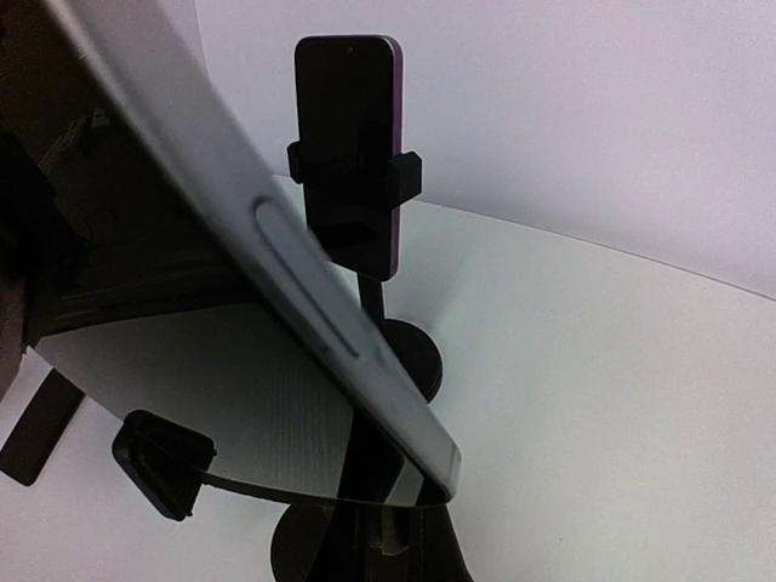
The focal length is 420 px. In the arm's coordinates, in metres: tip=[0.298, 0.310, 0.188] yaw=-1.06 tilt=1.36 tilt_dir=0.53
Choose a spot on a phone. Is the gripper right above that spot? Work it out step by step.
Phone: pixel (348, 75)
Spot straight below the gripper: below the picture
Error right in the picture ≈ -0.008 m
Error up in the picture ≈ 0.186 m
Picture right, in the arm's axes = (cos(yaw), sin(yaw)) = (cos(-1.06), sin(-1.06)) = (0.489, -0.872)
Picture up, in the arm's axes = (-sin(yaw), cos(yaw)) = (0.872, 0.489)
Move = error right × picture right + error up × picture up = -0.008 × (0.489, -0.872) + 0.186 × (0.872, 0.489) = (0.158, 0.098) m
Target = tip + move = (0.298, 0.310) + (0.158, 0.098) = (0.456, 0.408) m
Distance to move = √(0.158² + 0.098²) = 0.186 m
Lined up (within 0.02 m)? 0.186 ≥ 0.02, so no
